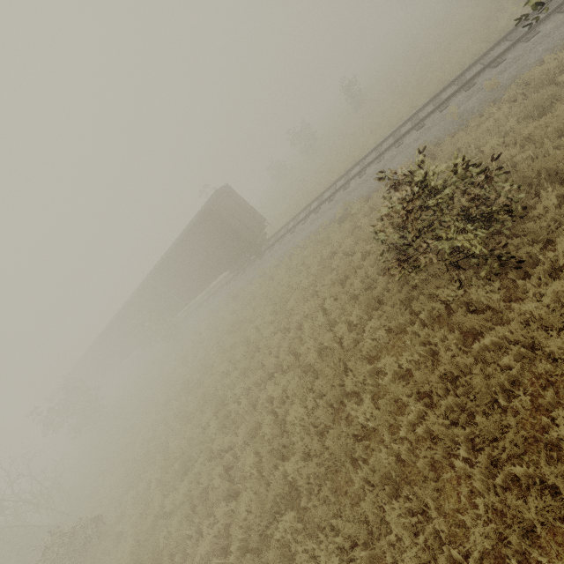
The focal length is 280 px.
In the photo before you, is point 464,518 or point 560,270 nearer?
point 464,518

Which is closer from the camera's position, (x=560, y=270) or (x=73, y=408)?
(x=560, y=270)

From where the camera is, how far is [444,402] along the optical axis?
4.94 meters

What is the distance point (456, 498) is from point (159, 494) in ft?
32.5

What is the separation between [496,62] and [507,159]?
21.8ft

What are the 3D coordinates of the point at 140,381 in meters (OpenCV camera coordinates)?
(-12.91, 9.05, 25.73)

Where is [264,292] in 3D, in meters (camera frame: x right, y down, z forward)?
(-0.97, 0.57, 15.88)

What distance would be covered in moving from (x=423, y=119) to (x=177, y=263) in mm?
17002

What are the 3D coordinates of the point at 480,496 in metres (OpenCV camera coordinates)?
(2.75, 2.97, 3.90)

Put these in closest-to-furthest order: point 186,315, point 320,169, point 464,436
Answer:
point 464,436, point 320,169, point 186,315

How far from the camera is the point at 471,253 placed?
5.79 m

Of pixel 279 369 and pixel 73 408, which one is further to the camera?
pixel 73 408

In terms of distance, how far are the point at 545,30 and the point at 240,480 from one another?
58.0ft

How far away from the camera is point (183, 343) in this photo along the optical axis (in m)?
21.7

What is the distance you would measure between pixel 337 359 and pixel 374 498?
310 centimetres

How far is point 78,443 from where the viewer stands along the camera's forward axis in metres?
27.1

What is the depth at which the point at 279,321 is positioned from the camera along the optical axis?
38.7ft

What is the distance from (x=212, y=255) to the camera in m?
19.3

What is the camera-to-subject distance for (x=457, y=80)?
41.3 feet

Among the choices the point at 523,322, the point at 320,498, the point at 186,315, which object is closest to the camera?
the point at 523,322

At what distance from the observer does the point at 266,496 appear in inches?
261

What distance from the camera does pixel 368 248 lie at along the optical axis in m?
10.1

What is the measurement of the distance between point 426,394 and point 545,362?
199cm
